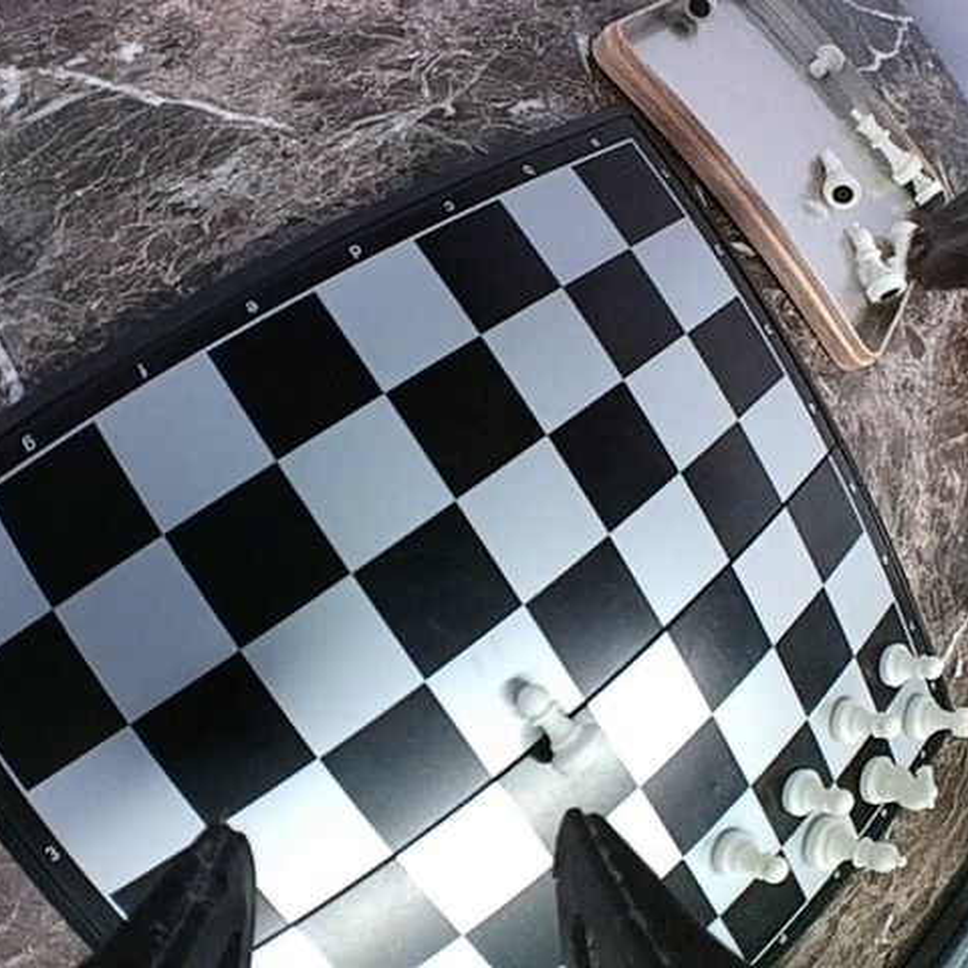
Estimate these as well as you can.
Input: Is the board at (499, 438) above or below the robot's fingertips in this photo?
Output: Above.
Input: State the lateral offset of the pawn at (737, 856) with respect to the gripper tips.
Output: Right: 0.101 metres.
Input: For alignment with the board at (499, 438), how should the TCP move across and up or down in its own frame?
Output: Right: 0.025 metres, then up: 0.027 metres.
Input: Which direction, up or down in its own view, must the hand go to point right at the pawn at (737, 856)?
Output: Down.
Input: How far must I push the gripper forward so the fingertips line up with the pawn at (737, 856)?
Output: 0.048 metres.
